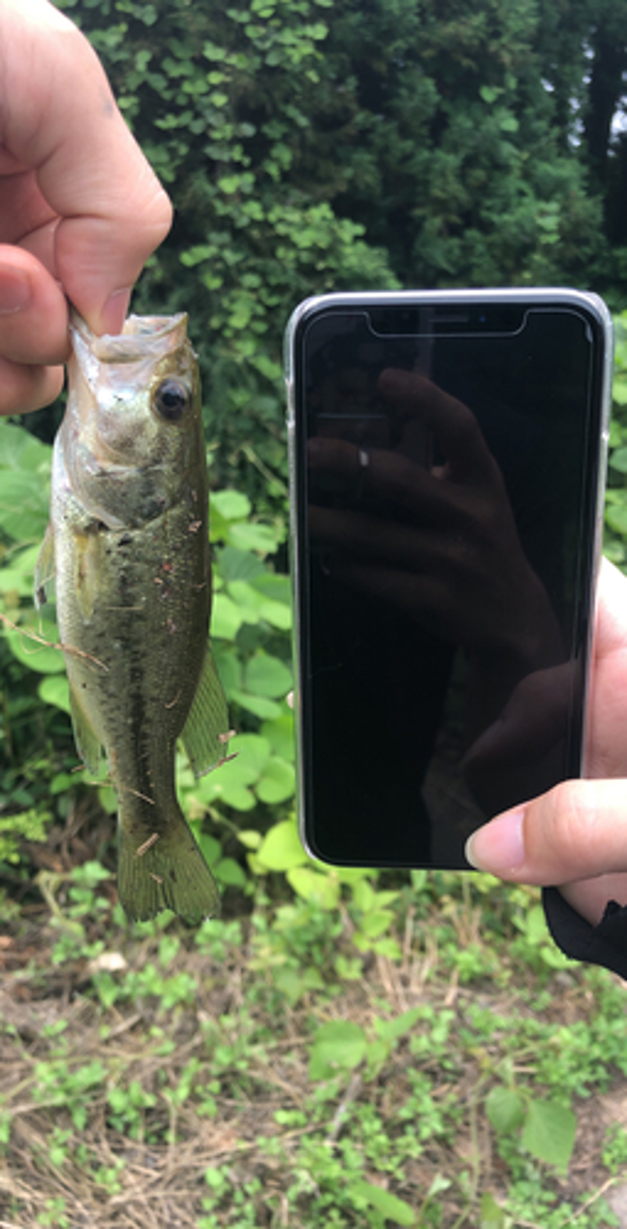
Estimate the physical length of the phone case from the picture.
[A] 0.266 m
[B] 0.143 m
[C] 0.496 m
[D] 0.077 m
[B] 0.143 m
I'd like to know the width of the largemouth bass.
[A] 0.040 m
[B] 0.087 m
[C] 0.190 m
[A] 0.040 m
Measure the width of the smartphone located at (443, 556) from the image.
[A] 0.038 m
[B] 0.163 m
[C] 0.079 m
[C] 0.079 m
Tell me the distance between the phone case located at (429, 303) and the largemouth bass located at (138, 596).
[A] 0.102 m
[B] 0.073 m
[A] 0.102 m
